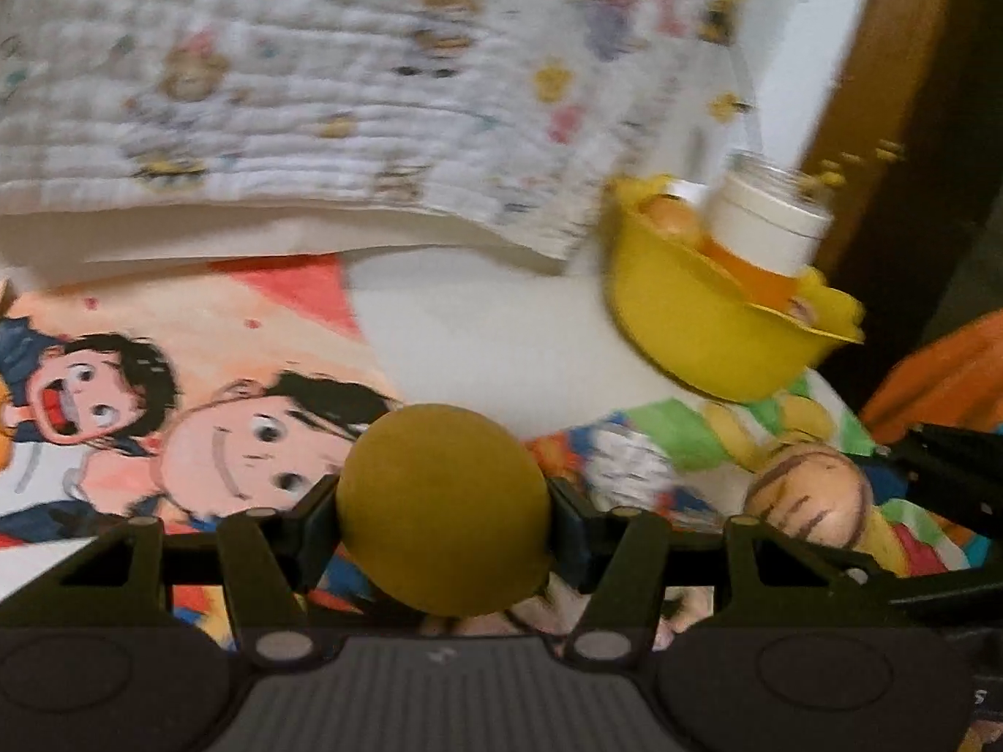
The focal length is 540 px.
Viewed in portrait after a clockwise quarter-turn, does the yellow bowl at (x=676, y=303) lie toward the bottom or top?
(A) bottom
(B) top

A

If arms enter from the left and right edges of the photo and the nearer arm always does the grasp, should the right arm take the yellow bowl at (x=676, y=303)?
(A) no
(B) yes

B

